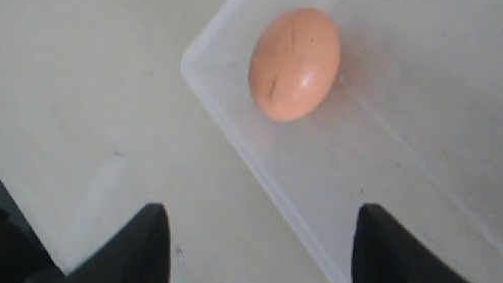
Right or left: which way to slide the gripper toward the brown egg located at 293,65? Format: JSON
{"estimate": "right"}
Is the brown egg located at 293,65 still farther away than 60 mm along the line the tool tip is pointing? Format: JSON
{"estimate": true}
